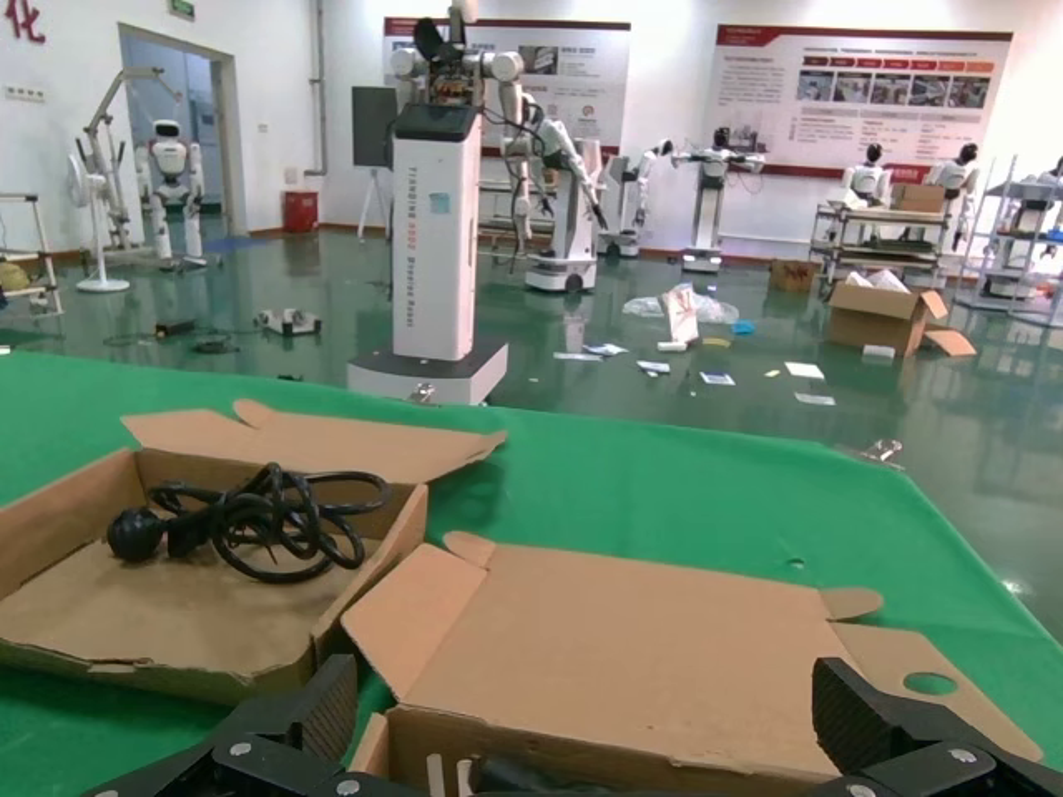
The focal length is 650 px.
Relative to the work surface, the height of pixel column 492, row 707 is 0.051 m.
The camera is 0.284 m above the work surface.
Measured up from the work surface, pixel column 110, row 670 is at 0.041 m.
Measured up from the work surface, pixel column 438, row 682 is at 0.050 m.
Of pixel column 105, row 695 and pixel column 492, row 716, pixel column 105, row 695 is lower.
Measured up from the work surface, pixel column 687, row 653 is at 0.025 m.
